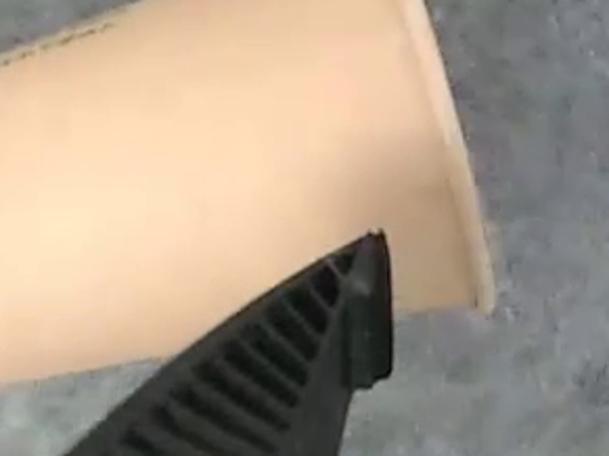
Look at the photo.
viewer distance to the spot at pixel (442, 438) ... 8.4 in.
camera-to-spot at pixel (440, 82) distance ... 5.1 in.
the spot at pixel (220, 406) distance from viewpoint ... 4.0 in.
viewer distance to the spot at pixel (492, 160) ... 8.1 in.
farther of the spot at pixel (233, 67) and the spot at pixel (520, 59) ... The spot at pixel (520, 59).
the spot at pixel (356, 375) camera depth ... 4.9 in.
